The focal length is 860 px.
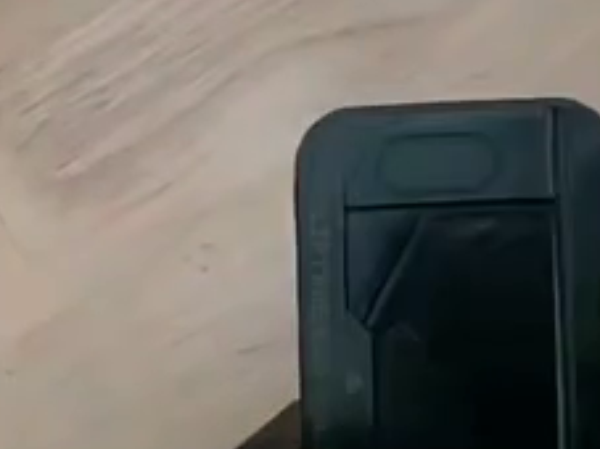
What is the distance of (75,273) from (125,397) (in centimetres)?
2.7

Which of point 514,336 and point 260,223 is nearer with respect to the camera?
point 514,336

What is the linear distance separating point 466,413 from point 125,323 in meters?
0.105

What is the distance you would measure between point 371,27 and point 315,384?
4.07 inches

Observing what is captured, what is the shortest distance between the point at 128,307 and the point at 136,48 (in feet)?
0.170

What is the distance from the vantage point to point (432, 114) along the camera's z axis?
0.270ft

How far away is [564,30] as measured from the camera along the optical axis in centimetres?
16.2

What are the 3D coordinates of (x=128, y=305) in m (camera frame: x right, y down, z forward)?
(-0.034, 0.016, 0.171)

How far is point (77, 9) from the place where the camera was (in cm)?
18.0

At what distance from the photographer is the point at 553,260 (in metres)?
0.078

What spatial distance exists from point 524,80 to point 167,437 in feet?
0.317

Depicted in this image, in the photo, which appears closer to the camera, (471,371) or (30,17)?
(471,371)

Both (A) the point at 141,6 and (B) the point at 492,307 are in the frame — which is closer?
(B) the point at 492,307

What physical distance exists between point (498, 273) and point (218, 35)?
0.360ft

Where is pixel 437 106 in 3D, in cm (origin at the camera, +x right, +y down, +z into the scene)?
(1.3, -1.1, 8.3)

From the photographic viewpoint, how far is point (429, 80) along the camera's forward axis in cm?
16.6

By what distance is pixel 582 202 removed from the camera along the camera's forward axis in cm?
7.9

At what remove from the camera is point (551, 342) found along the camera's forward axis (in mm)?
77

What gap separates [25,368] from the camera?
0.173 meters

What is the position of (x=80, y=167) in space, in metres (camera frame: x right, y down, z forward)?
(-0.044, -0.011, 0.176)

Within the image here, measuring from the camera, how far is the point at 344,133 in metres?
0.084
